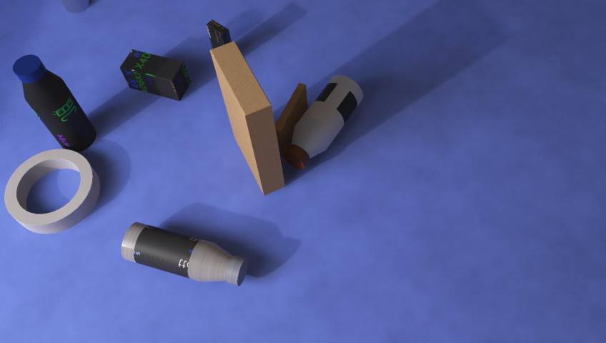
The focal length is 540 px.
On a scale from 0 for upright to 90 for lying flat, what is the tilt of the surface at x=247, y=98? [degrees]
90

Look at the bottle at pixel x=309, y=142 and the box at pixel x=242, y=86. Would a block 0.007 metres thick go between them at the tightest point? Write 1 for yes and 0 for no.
1

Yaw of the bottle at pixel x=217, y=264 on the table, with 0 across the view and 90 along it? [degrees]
17

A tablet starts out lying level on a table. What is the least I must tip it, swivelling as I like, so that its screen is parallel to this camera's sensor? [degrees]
31

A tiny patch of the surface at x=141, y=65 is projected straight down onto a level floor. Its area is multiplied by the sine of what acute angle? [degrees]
90

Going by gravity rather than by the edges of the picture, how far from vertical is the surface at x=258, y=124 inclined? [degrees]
0

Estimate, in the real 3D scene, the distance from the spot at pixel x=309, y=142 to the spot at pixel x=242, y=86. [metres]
0.135

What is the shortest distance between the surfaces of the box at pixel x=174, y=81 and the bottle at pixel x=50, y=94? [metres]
0.074

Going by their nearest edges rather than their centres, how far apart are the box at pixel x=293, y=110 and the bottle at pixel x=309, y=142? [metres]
0.005

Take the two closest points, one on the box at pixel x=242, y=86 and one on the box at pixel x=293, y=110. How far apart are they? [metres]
0.011

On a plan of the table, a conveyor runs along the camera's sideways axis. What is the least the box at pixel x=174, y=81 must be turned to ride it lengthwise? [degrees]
20

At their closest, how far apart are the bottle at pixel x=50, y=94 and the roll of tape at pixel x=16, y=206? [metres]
0.010

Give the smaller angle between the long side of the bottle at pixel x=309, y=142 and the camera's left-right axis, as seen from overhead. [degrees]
58

